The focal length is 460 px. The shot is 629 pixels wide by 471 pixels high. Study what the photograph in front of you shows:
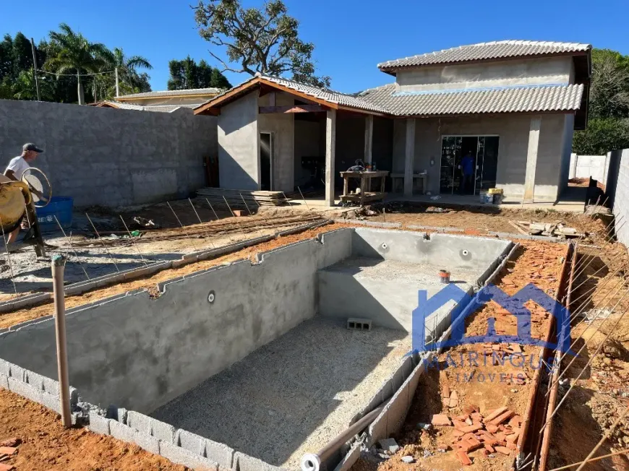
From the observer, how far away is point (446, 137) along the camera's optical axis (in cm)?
1659

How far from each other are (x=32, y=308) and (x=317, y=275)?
538 cm

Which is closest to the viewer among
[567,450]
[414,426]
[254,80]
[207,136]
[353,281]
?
[567,450]

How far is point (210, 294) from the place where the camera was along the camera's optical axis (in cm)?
686

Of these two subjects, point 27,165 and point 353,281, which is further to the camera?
point 353,281

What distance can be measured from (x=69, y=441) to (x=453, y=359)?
3984 mm

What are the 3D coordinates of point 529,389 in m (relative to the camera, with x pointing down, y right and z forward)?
(1.52, 2.13, 4.52)

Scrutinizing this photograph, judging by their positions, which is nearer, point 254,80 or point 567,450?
point 567,450

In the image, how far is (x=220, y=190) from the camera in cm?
1570

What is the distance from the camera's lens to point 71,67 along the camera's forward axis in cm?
2900

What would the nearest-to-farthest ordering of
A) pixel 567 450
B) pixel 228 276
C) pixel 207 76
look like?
pixel 567 450, pixel 228 276, pixel 207 76

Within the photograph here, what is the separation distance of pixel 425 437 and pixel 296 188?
14075 mm

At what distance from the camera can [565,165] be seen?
17516 millimetres

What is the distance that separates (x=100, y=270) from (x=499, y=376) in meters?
6.51

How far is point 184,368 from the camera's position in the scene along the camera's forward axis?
21.6 feet

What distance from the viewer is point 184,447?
301 centimetres

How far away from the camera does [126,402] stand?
5.71 metres

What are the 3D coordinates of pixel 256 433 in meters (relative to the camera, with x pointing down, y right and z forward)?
(2.51, -0.74, 5.77)

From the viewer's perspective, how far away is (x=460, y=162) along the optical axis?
1667 centimetres

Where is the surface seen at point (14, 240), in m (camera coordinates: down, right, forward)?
(0.07, -4.79, 7.27)

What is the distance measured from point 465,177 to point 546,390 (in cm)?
1304

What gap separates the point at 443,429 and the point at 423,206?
11385 millimetres

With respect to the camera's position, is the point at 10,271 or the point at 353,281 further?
the point at 353,281
